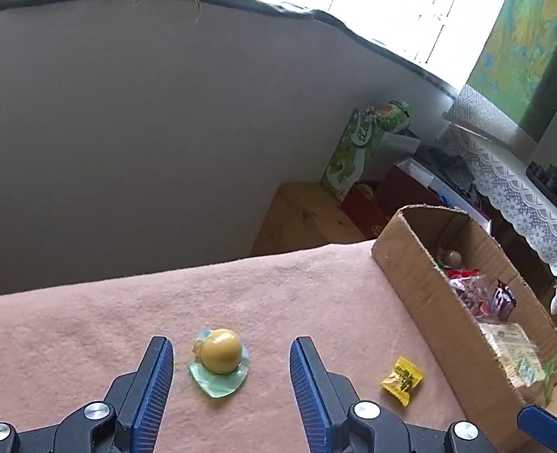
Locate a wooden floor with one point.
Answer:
[305,216]

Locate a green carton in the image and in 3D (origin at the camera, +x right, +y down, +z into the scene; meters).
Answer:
[355,149], at (0.205, -0.201, 0.872)

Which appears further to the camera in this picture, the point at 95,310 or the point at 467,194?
the point at 467,194

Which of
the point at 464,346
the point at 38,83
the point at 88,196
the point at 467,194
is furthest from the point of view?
the point at 467,194

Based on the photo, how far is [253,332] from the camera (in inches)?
9.20

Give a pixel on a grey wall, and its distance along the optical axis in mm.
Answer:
(105, 138), 547 mm

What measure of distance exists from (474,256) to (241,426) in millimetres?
363

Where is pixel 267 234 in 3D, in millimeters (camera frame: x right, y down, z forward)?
(-30, 23, 965)

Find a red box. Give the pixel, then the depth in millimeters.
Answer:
(405,180), 775 millimeters

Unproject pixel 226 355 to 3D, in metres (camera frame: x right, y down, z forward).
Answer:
(-0.030, 0.078, 0.197)

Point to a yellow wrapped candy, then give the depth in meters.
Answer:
(403, 380), 0.236 meters

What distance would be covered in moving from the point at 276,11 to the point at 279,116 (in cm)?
24.5

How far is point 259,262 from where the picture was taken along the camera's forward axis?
0.289 meters

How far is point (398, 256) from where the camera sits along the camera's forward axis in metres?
0.318

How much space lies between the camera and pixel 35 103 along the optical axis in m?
0.425

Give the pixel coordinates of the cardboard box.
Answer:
(417, 272)

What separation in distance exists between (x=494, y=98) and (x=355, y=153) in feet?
2.575

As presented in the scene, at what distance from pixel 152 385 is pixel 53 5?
538mm

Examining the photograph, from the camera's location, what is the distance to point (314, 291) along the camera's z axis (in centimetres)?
28.7

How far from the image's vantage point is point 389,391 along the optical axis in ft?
0.743

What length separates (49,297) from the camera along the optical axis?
189 mm

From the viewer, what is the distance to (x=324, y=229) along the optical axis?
2.692 ft

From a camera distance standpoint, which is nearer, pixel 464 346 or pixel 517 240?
pixel 464 346
